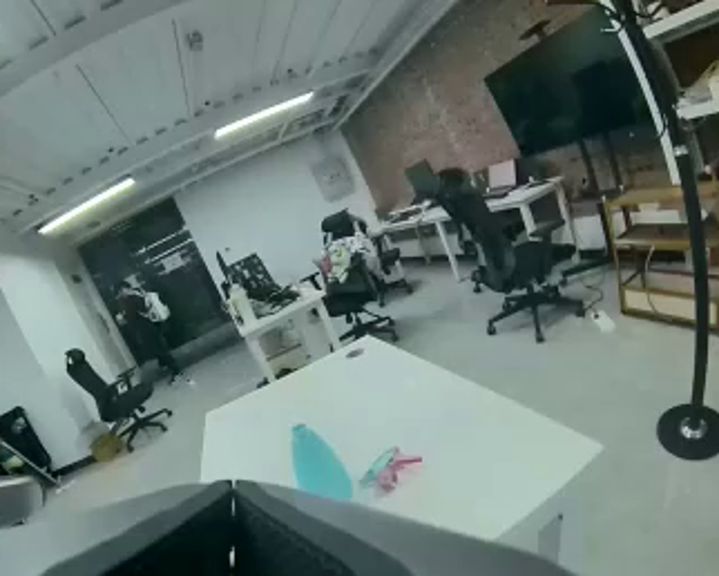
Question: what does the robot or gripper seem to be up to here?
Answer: it looks like it's about to handle the things on the nearest white table.

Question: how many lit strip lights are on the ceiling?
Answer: two

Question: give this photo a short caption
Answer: tilted view of an office workspace

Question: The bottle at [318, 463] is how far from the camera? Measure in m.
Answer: 0.45 metres

